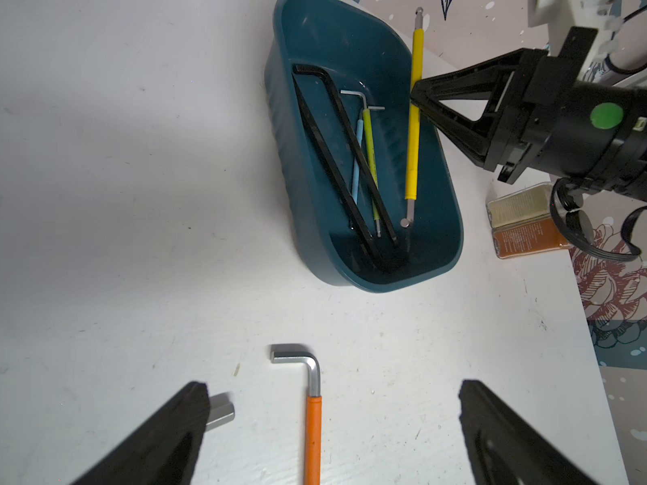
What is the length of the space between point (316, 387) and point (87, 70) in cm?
27.1

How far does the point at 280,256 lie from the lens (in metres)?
0.23

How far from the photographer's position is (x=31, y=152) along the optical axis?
0.562 feet

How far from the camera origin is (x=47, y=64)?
18.4 centimetres

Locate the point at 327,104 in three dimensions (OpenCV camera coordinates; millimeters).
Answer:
(5, -142, 296)

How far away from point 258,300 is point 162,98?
16.5 centimetres

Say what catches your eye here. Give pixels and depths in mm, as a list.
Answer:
- yellow hex key (413, 134): 224 mm
- light-blue hex key (359, 134): 304 mm

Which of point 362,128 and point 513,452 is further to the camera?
point 362,128

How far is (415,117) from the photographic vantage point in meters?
0.22

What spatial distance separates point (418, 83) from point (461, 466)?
351 millimetres

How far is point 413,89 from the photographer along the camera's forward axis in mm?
210

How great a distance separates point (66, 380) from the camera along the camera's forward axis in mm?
158

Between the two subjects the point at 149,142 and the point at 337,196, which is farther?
the point at 337,196

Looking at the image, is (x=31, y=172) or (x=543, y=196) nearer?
(x=31, y=172)

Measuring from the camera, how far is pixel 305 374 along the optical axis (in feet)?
0.73

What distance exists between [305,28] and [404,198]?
0.618ft

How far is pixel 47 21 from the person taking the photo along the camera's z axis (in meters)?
0.19

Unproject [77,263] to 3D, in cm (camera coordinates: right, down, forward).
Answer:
(-14.7, 1.1, 17.0)
